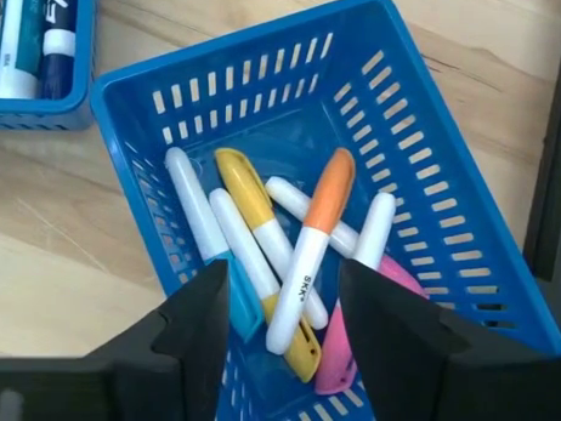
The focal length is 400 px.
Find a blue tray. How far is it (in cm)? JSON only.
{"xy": [311, 83], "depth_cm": 18.0}
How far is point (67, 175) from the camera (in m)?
0.176
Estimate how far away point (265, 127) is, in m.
0.189
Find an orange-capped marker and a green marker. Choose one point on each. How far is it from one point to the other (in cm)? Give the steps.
Orange-capped marker: pixel (335, 183), depth ~ 16.3 cm
Green marker: pixel (20, 39), depth ~ 16.2 cm
Offset in the image plane ~ 14.4 cm
Depth offset = 16.3 - 16.2 = 0.1 cm
Straight-line distance = sqrt(offset in the image plane**2 + depth offset**2) = sqrt(14.4**2 + 0.1**2) = 14.4 cm
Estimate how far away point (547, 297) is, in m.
0.171
